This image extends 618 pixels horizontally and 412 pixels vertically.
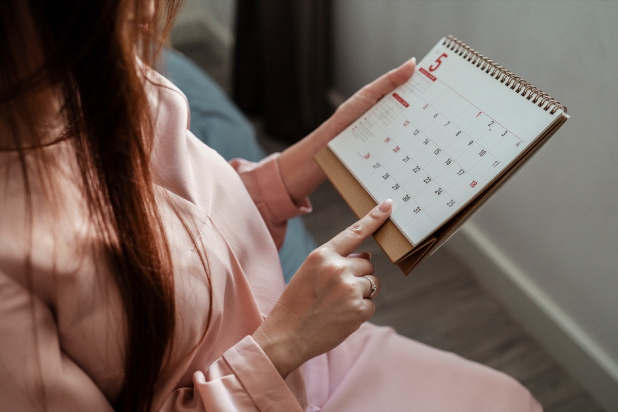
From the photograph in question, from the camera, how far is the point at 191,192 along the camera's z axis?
0.61m

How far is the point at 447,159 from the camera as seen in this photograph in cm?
62

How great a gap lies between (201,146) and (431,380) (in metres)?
0.48

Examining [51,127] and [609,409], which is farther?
[609,409]

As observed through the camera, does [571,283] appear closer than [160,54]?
No

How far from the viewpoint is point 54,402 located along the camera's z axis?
0.48m

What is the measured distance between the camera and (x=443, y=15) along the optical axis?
3.87ft

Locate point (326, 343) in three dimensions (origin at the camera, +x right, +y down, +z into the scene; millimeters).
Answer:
(21, 160, 576)

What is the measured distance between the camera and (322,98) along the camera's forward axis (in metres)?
1.73

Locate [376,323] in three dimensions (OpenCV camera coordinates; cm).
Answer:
(17, 30, 127)

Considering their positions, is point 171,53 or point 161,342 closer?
point 161,342

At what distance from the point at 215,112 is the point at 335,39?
54 cm

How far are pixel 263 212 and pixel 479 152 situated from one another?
0.38m

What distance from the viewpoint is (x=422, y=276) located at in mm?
1360

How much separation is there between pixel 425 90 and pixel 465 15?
0.53 meters

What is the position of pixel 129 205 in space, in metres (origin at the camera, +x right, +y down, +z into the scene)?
(-0.17, 0.00, 0.48)

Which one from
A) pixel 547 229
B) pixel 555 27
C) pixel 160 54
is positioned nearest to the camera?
pixel 160 54

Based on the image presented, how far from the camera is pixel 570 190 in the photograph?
986 millimetres

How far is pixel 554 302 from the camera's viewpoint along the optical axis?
112 cm

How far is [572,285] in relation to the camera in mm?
1054

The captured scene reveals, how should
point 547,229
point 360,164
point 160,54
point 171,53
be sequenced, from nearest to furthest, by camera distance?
point 160,54 → point 360,164 → point 547,229 → point 171,53

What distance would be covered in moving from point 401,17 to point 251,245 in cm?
91

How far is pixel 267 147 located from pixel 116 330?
1.42 meters
